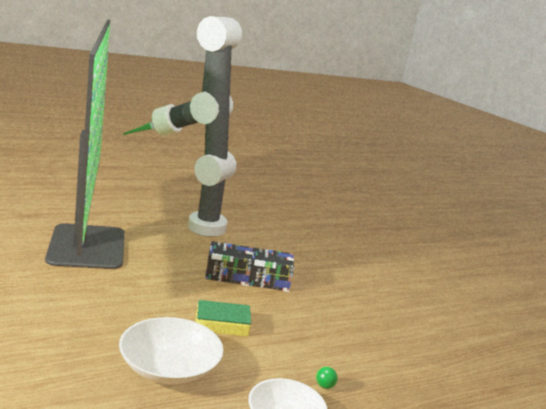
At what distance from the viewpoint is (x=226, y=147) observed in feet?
5.178

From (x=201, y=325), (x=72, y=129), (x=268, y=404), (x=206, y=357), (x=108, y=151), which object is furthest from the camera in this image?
(x=72, y=129)

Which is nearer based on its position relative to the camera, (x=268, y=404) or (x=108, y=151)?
(x=268, y=404)

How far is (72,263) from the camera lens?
4.408 ft

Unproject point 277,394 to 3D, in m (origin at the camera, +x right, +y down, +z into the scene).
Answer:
(0.008, 0.325, 1.035)

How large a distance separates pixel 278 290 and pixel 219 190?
1.128ft

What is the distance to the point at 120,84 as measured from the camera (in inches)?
130.10

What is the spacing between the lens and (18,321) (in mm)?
1124

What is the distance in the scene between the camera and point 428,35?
17.197 feet

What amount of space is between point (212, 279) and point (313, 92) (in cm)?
295.4

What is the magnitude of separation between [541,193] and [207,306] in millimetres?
1943

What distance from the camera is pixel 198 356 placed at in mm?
1101

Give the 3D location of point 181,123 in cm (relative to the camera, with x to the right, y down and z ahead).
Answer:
(-24.2, -21.3, 160.0)

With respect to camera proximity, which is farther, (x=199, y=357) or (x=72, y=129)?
(x=72, y=129)

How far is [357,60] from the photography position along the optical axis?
206.92 inches

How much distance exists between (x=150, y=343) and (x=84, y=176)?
0.326 meters

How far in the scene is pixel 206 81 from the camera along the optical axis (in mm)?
1528
